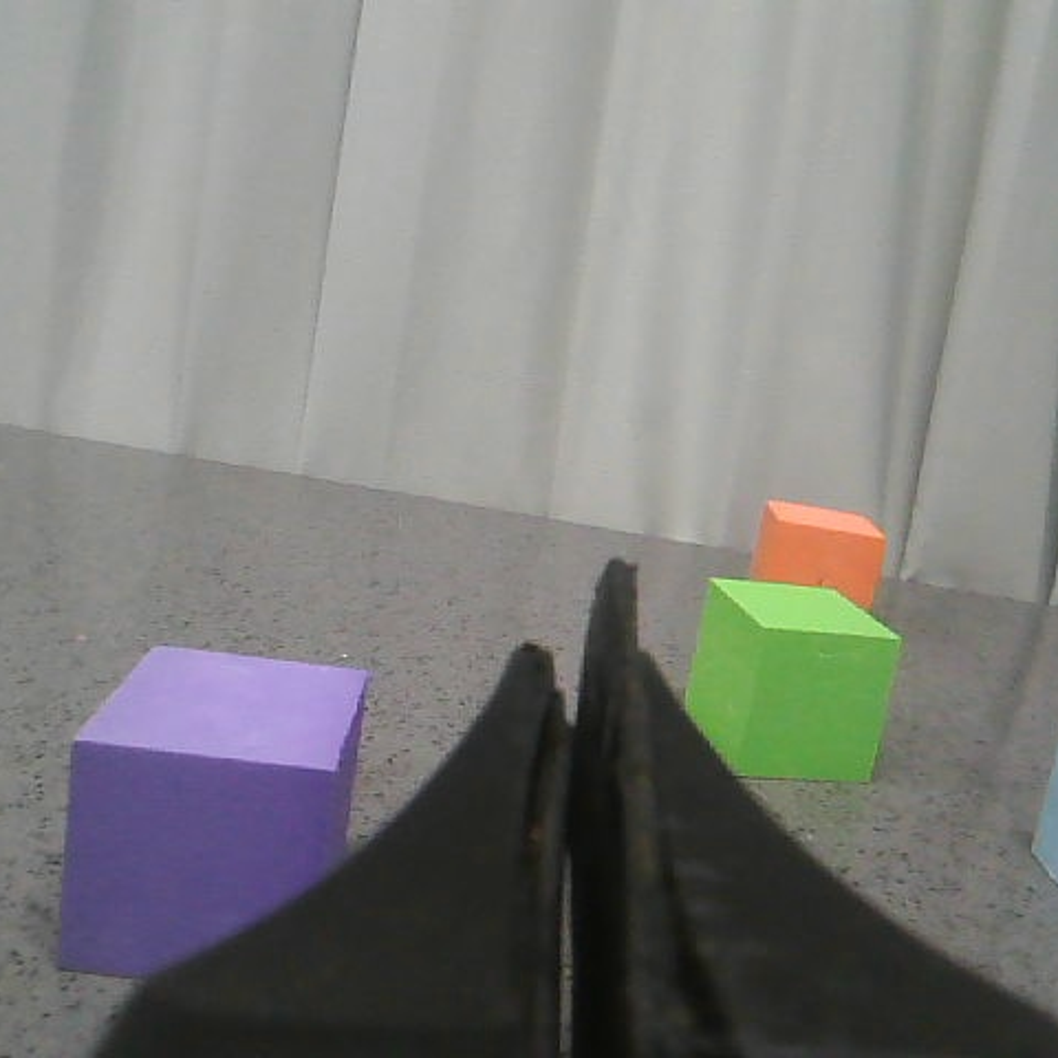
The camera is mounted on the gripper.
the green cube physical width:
8.2 centimeters
